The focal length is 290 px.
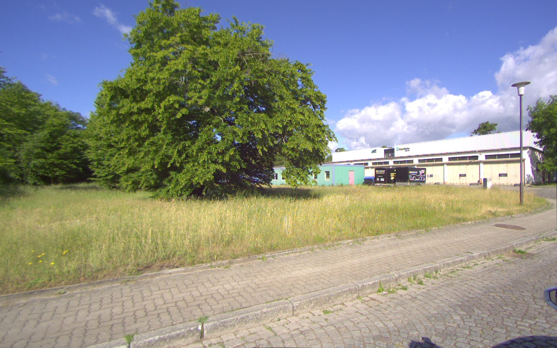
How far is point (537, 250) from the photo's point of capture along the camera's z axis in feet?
19.8

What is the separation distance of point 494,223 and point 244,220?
740 centimetres

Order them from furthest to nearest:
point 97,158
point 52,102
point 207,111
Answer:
point 52,102 → point 97,158 → point 207,111

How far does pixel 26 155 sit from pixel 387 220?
4966 centimetres

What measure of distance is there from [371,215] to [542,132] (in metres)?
47.0

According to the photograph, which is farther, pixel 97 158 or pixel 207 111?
pixel 97 158

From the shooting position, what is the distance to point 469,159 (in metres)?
49.4

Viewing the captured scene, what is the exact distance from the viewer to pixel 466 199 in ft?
40.5

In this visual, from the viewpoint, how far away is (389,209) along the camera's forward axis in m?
8.87

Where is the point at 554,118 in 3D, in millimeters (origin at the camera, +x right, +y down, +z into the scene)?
(37155, -7552, 38690)

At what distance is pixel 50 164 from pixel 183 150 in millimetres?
36737

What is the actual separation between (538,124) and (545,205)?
3890 cm

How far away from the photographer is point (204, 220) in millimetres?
6453

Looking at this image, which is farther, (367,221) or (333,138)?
(333,138)

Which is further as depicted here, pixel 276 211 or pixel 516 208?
pixel 516 208

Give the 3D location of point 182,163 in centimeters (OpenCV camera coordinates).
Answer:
(-496, -58, 1443)

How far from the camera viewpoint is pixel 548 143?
40.5 meters

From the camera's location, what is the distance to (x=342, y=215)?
774 cm

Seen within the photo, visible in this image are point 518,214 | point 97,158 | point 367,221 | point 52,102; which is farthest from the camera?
point 52,102

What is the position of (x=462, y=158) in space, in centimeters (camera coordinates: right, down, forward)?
(3182, -290, 4988)

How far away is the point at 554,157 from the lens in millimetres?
38510

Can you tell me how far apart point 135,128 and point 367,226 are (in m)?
14.0

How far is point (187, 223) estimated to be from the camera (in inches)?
252
